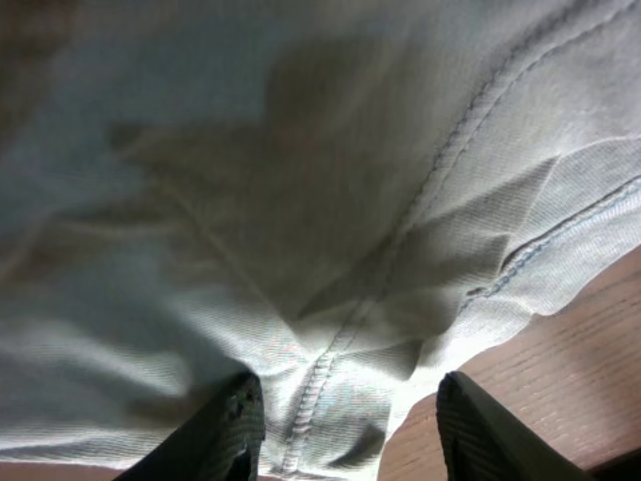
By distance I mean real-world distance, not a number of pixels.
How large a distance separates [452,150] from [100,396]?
0.283ft

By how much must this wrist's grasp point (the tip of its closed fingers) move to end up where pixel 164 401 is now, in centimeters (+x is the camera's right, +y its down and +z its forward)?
(-4.0, 0.1, 0.1)

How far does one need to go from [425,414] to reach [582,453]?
0.083 metres

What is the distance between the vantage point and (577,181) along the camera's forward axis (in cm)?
7.8

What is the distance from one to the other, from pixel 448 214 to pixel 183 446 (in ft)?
0.190

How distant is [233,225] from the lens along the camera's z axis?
3.12 inches

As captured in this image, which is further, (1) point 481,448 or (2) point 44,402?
(2) point 44,402

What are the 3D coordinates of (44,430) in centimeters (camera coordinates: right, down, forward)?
(-5.8, 4.1, 9.6)

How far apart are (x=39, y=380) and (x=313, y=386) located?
0.182 feet

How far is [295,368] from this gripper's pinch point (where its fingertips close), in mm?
13

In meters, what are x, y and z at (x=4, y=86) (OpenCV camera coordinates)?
(-0.044, -0.022, 0.064)

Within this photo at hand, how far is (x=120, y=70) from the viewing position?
6.4 centimetres

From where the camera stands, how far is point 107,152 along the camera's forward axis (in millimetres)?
71

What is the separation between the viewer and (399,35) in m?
0.063

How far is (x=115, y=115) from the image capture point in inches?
2.69

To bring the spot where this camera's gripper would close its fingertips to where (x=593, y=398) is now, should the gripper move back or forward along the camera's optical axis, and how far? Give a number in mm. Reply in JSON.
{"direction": "forward", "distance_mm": 31}

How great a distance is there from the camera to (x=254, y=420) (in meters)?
0.089

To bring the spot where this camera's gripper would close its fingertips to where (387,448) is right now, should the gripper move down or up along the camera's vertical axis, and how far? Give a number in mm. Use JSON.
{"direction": "down", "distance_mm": 26}

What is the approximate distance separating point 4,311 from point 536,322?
0.109m

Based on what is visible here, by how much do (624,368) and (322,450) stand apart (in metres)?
0.089

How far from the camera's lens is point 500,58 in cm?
6.6

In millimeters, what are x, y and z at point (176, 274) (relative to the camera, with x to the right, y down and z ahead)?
(-26, 6, 82)

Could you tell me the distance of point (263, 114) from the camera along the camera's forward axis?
0.229 ft

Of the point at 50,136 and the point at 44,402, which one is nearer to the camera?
the point at 50,136
